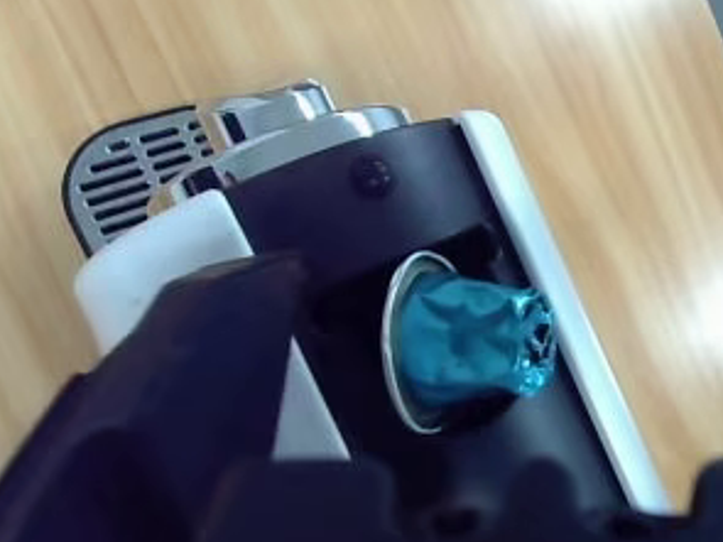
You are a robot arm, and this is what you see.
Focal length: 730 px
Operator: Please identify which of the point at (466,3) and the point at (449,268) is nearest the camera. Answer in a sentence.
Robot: Comparing how far the point at (466,3) and the point at (449,268) are from the camera, the nearer is the point at (449,268).
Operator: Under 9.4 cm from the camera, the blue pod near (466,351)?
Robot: No
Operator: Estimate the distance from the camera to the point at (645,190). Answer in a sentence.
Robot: Along the camera's viewing axis, the point at (645,190) is 43.2 cm out.
